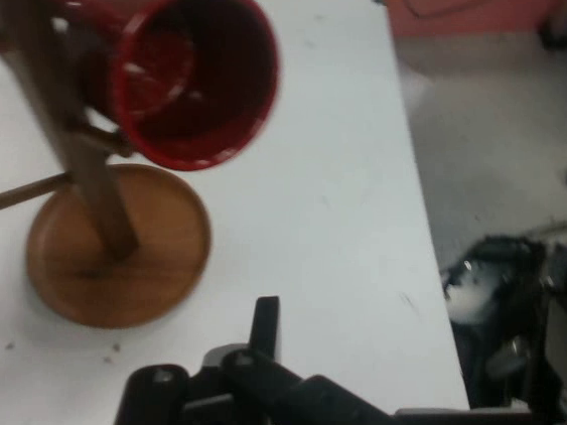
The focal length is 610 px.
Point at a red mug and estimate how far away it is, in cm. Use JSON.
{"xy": [175, 59], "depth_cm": 40.1}
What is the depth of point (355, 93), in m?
0.634
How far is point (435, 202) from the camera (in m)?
1.224
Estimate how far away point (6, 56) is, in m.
0.299
